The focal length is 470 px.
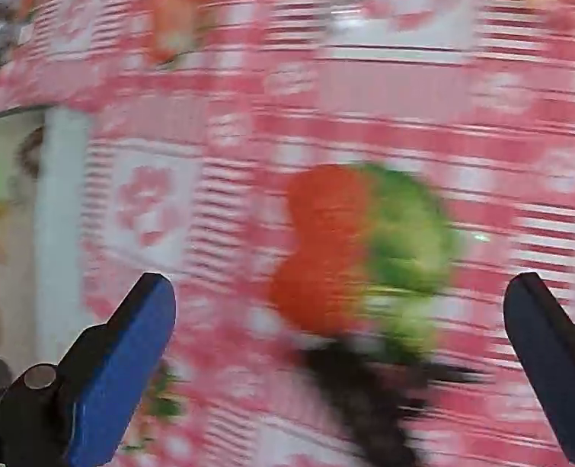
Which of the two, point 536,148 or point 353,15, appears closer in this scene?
point 536,148

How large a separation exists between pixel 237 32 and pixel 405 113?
0.338 feet

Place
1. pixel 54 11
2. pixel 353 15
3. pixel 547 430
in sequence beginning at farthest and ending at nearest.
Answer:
pixel 54 11, pixel 353 15, pixel 547 430

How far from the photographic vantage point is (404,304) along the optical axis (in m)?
0.19

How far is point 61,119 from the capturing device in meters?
0.26

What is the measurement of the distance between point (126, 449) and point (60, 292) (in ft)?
0.36

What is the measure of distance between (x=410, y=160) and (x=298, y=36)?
0.08 metres

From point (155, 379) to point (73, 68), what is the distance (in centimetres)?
22.2

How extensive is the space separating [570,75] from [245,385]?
0.670 feet

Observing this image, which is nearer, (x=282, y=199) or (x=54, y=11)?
(x=282, y=199)

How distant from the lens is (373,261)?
19.5 centimetres

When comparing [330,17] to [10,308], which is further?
[10,308]

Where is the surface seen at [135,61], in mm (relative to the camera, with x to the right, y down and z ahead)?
(-98, -104, 270)

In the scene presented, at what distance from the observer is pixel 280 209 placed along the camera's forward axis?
0.22 metres

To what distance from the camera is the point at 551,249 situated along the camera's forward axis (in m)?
0.16

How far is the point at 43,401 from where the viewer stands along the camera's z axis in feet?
0.24

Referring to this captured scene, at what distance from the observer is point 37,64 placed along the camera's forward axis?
33.6 centimetres

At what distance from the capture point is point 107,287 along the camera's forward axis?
0.28 m

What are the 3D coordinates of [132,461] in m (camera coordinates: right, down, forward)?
(-0.104, 0.154, 0.275)

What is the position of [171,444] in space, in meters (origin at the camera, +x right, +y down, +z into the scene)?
(-0.070, 0.128, 0.255)

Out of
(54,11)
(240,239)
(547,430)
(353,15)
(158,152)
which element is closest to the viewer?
(547,430)

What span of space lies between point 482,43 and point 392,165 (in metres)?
0.07

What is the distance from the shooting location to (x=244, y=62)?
8.94 inches
